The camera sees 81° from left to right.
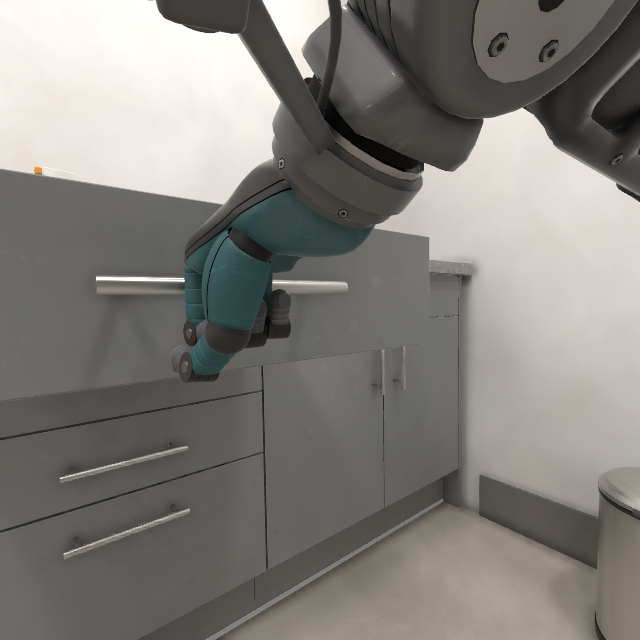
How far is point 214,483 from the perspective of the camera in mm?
788

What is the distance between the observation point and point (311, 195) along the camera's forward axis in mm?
140

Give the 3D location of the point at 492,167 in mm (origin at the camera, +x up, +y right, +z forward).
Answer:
(519, 587, 1266)

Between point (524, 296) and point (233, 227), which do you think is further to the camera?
point (524, 296)

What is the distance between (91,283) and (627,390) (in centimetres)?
126.1

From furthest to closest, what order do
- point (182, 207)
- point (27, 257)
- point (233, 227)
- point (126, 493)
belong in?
point (126, 493), point (182, 207), point (27, 257), point (233, 227)

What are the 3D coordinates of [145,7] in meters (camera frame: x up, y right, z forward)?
(1.014, -0.566, 1.208)

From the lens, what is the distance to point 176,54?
4.175ft

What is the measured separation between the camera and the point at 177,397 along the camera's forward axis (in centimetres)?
73.5

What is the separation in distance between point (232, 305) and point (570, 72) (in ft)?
0.49

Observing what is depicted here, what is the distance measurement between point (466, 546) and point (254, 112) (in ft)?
5.64

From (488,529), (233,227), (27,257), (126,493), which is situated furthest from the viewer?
(488,529)

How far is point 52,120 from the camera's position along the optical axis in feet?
3.50

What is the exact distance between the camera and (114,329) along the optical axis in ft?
0.86

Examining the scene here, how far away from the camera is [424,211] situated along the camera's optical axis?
4.871 ft

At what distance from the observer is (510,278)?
1235 millimetres

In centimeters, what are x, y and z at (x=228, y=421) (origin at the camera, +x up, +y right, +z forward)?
(-21.9, -19.8, 80.4)

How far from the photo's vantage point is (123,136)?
117.9cm

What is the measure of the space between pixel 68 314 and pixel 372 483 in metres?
1.03

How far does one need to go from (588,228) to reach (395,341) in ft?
3.12

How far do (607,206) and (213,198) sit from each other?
1.24 meters

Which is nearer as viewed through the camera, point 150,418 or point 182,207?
point 182,207

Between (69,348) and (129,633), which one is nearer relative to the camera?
(69,348)
